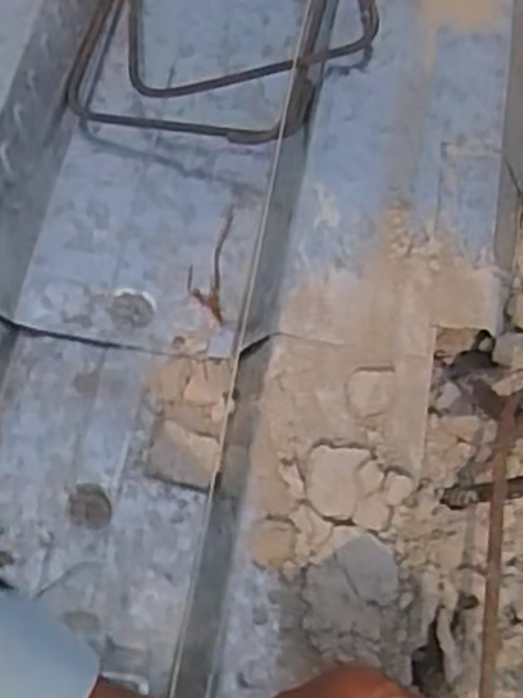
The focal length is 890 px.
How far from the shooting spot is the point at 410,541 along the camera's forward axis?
19.17 inches

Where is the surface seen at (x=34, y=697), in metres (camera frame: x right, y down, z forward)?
(-0.083, 0.128, 0.335)

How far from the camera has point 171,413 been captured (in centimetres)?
58.0

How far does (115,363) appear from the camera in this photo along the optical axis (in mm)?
599

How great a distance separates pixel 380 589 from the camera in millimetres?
474

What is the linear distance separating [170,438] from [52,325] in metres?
0.117

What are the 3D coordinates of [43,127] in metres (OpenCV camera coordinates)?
(-0.151, -0.155, 0.647)

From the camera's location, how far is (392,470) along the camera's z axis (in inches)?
19.64

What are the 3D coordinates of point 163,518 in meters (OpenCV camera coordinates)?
(-0.059, 0.104, 0.552)

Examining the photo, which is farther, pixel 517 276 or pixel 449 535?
pixel 517 276

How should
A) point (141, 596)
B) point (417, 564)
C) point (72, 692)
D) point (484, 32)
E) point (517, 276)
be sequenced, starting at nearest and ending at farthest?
point (72, 692), point (417, 564), point (141, 596), point (517, 276), point (484, 32)

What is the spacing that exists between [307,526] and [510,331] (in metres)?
0.185

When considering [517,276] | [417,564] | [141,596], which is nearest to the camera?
[417,564]

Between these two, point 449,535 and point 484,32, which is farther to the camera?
point 484,32

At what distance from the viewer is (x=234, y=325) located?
1.960 feet

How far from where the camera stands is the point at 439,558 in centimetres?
48.2

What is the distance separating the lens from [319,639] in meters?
0.465

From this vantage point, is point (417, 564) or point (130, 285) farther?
point (130, 285)

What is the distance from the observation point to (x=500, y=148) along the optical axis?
600mm

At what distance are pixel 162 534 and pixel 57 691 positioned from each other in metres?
0.212

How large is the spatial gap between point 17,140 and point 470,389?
345 mm

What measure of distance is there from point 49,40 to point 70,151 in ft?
0.263

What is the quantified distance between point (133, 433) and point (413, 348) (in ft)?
0.610
